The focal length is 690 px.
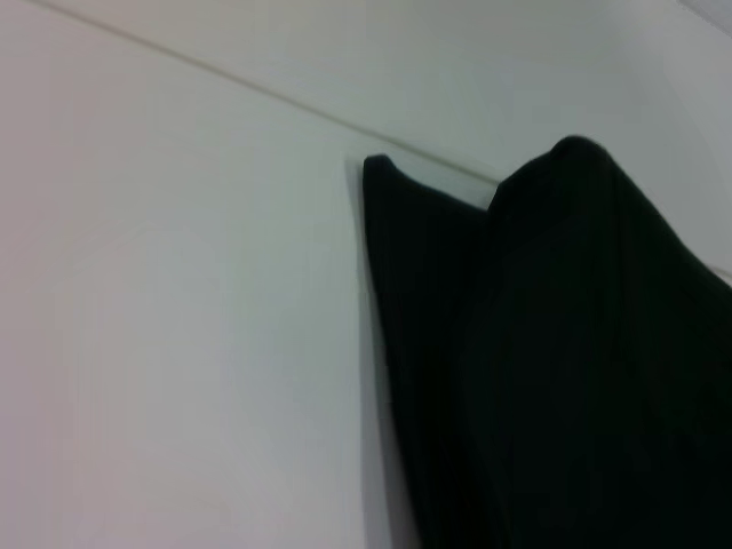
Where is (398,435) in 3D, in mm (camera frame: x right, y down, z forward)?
(13, 51, 229)

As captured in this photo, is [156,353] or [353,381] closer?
[156,353]

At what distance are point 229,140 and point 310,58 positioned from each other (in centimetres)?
9.1

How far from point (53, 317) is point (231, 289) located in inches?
2.25

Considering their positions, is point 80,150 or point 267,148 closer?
point 80,150

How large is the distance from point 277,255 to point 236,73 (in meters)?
0.099

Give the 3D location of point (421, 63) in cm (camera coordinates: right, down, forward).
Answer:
(3.7, -12.5, 40.5)

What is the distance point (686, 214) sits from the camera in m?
0.479

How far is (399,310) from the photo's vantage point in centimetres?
26.1

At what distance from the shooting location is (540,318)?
296 millimetres

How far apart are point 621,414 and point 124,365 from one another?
0.205 metres

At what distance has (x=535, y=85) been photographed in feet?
1.570

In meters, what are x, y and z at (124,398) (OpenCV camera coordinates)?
(-0.062, 0.032, 0.185)

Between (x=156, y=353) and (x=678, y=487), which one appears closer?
(x=156, y=353)

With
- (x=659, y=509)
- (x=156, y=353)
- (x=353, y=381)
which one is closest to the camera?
(x=156, y=353)

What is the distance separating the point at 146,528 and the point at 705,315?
12.62 inches

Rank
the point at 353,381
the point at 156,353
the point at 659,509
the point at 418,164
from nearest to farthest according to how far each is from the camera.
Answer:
the point at 156,353 → the point at 353,381 → the point at 659,509 → the point at 418,164

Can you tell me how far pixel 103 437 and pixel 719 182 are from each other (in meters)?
0.533

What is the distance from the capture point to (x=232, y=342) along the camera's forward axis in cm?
21.6

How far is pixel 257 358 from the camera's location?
0.217 metres

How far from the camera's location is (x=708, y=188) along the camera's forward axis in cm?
53.7

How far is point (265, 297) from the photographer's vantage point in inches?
9.24

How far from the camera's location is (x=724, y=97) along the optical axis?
74.1cm
